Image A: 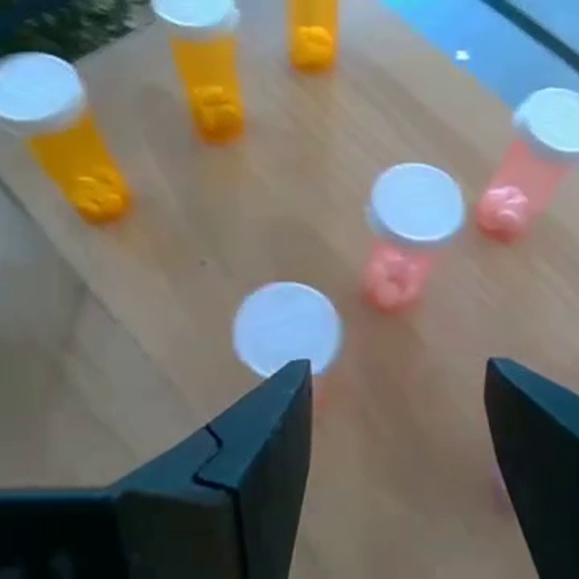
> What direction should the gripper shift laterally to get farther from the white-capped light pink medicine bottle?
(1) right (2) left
2
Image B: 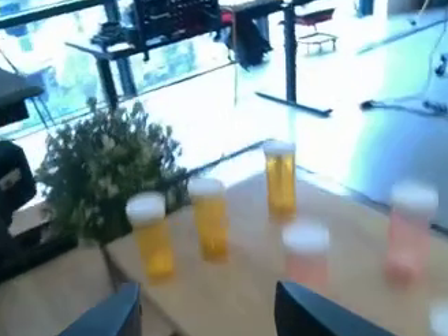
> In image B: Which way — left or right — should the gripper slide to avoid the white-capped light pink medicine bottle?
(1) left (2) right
1
